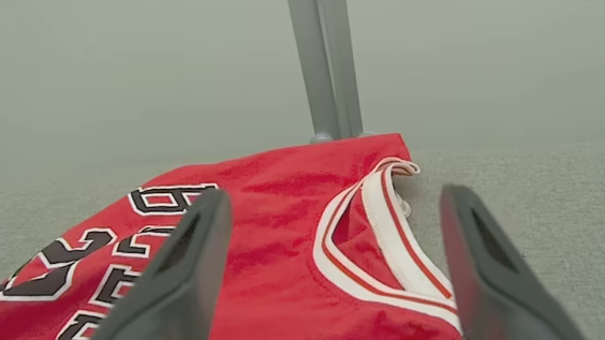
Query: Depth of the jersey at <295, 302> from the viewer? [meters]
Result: around 0.296 m
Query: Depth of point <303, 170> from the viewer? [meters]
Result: around 0.388 m
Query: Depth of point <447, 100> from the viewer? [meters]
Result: around 0.713 m
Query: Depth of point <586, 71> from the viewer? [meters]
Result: around 0.649 m
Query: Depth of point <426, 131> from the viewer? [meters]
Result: around 0.746 m
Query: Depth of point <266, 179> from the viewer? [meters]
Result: around 0.379 m
